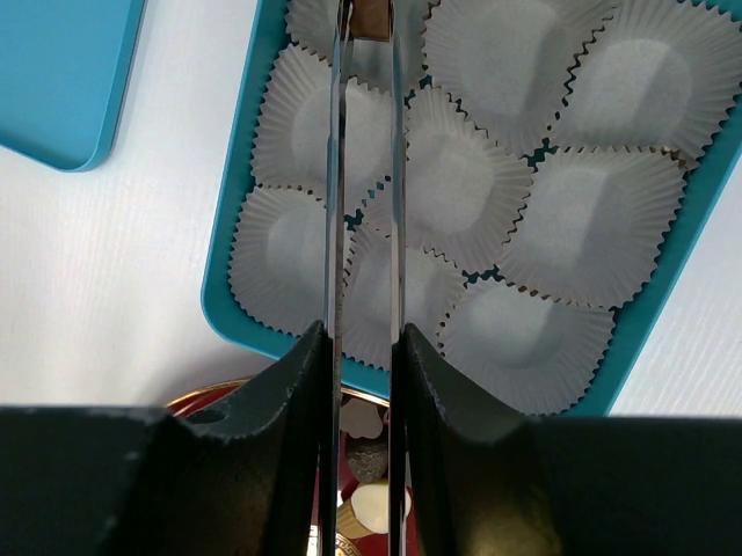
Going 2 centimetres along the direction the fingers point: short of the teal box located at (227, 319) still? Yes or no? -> Yes.
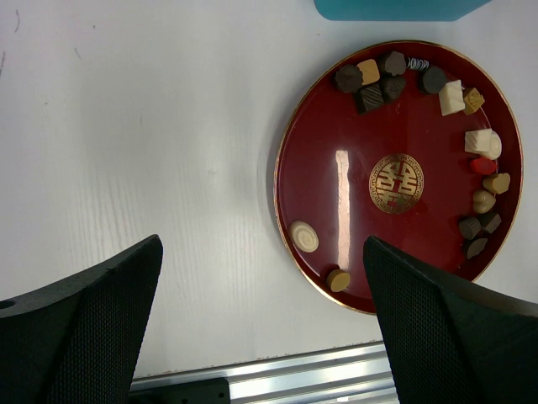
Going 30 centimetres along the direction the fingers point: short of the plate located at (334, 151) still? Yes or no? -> No.
